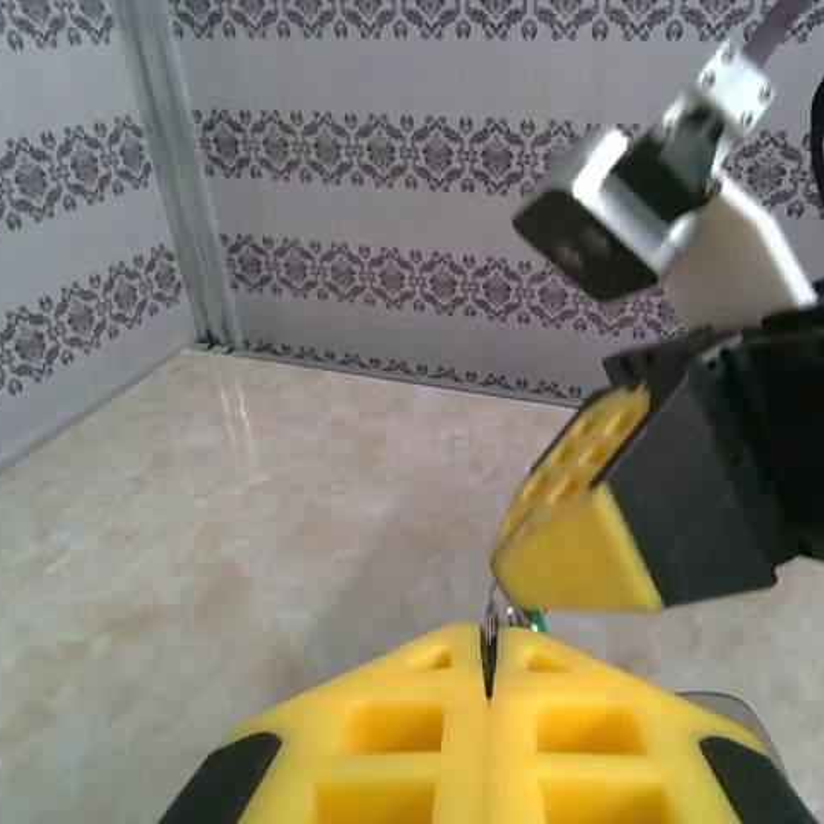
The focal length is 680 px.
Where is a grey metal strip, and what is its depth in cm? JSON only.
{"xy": [205, 299], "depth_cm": 79.8}
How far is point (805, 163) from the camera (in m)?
0.55
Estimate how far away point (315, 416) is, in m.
0.63
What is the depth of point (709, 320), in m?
0.20
